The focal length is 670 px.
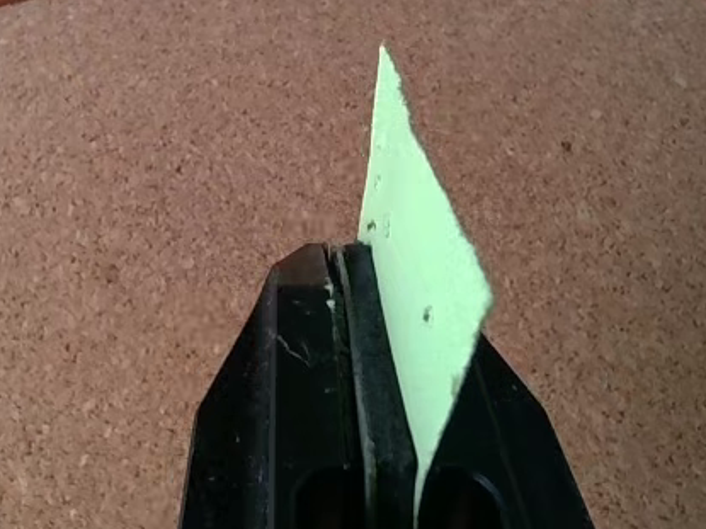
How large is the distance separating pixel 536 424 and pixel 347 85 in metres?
0.150

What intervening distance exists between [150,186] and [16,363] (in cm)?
6.1

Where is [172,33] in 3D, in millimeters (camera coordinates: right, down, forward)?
(-60, -77, 214)

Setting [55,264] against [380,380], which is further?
[55,264]

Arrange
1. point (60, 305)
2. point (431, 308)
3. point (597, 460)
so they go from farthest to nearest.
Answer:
point (60, 305), point (597, 460), point (431, 308)

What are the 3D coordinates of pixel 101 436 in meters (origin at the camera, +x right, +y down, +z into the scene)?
(-0.063, 0.043, 0.166)

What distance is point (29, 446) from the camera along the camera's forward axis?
0.166 m

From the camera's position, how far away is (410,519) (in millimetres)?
63

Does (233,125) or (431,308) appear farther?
(233,125)

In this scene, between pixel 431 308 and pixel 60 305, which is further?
pixel 60 305

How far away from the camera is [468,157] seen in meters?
0.186

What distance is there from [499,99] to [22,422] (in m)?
0.156

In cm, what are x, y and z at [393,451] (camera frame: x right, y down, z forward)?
(0.4, 1.7, 6.3)

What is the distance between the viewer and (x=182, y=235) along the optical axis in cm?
18.5

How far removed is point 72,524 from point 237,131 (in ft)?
0.373

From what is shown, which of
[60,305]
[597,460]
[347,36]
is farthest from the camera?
[347,36]

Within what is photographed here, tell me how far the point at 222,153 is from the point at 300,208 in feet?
0.100

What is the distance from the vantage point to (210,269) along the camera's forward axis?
7.09 inches

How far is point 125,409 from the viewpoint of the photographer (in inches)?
6.61

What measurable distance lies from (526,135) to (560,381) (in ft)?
0.220

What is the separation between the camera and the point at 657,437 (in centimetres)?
15.6

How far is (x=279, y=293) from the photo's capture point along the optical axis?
75 millimetres

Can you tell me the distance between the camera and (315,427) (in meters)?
0.062
